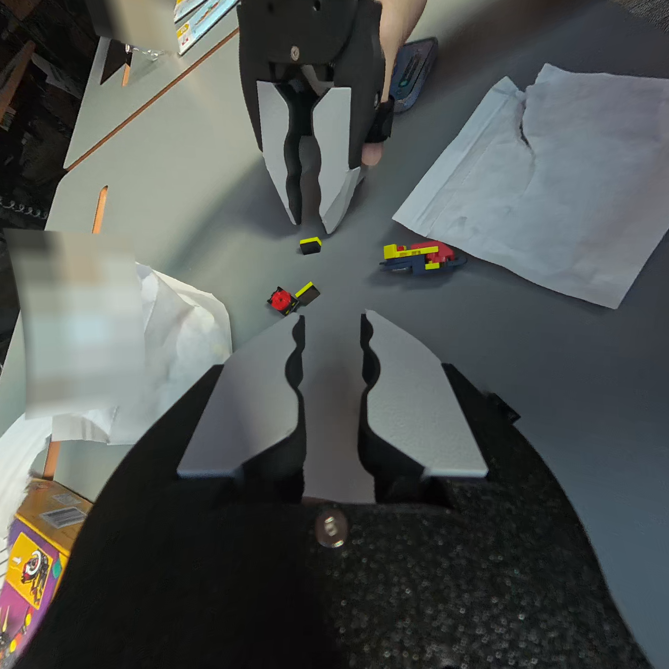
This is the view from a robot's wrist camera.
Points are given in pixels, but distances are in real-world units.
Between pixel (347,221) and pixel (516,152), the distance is 0.119 metres.
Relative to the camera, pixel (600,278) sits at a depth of 0.145 metres.
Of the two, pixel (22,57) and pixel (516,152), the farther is pixel (22,57).
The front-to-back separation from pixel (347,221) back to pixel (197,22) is 0.295 metres.
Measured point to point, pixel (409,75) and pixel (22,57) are 3.135 metres apart.
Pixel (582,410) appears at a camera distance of 0.135 metres.
